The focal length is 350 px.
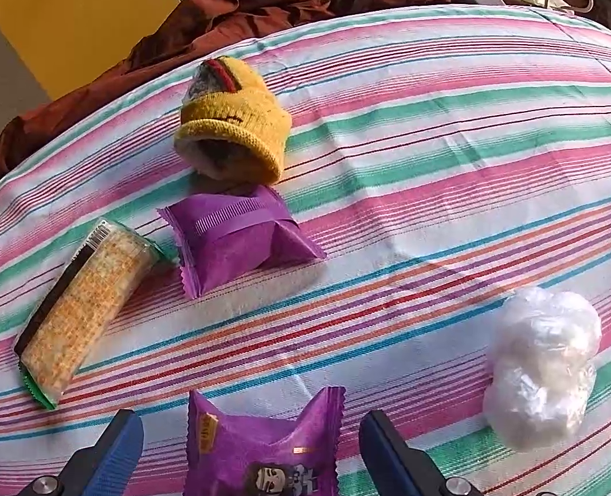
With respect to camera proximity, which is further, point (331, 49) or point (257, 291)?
point (331, 49)

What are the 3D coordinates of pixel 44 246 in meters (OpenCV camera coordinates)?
(-0.187, -0.010, 0.206)

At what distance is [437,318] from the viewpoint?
141 millimetres

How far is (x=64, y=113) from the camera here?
28.7 centimetres

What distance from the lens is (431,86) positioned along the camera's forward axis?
21.6 centimetres

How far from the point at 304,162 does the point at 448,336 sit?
11.9 cm

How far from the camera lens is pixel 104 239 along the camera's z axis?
17.1cm

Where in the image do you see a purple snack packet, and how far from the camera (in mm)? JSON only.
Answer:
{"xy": [263, 473], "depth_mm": 93}

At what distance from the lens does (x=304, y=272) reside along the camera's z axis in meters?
0.16

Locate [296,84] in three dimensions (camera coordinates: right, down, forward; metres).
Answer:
(-0.003, -0.119, 0.237)

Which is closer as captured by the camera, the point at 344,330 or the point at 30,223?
the point at 344,330

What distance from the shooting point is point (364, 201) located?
0.576ft

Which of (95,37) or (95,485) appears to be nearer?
(95,485)

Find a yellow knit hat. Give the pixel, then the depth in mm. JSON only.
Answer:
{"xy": [234, 124], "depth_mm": 165}

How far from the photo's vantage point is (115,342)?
0.16 metres

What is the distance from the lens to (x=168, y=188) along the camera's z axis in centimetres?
20.6

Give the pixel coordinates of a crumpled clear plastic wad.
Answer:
[541,365]

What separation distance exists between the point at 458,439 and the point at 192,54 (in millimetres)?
364

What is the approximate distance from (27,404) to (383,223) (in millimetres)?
226

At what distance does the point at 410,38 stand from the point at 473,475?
0.30 metres

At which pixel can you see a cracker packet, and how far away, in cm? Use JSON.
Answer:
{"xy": [85, 313], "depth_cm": 15.1}
